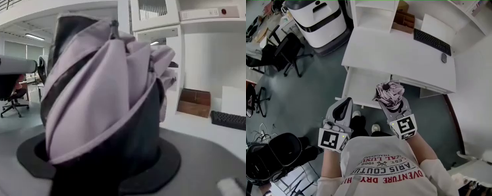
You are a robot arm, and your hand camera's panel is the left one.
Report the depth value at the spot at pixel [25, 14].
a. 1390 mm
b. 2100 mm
a. 1390 mm
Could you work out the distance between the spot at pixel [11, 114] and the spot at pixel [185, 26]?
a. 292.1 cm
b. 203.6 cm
a. 292.1 cm
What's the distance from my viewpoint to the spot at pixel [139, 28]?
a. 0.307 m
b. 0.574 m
b. 0.574 m
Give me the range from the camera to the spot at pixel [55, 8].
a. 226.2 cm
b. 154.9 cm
b. 154.9 cm
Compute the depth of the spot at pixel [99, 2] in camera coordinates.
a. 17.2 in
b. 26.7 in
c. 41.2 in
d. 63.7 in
d. 63.7 in
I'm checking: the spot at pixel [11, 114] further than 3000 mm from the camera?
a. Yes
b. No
b. No
